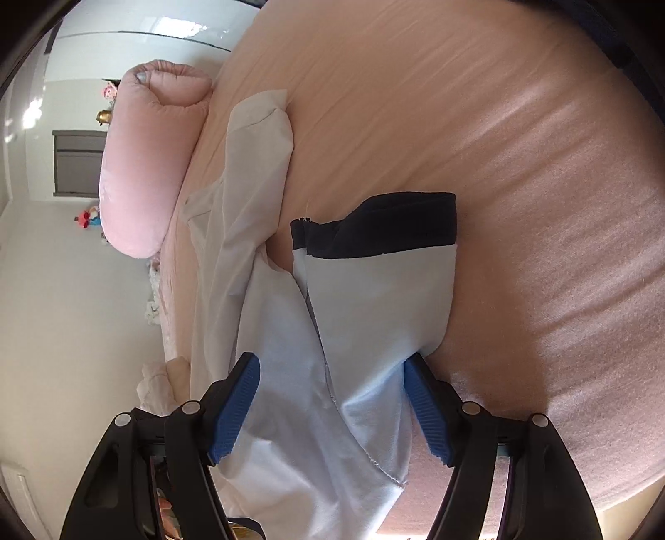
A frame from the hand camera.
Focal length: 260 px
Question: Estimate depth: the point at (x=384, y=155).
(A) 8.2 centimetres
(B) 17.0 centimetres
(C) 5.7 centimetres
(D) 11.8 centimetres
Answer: D

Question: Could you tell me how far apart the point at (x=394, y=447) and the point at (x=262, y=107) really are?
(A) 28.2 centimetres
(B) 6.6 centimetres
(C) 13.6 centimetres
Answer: A

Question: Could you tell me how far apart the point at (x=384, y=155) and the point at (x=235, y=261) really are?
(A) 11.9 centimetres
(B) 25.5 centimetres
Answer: A

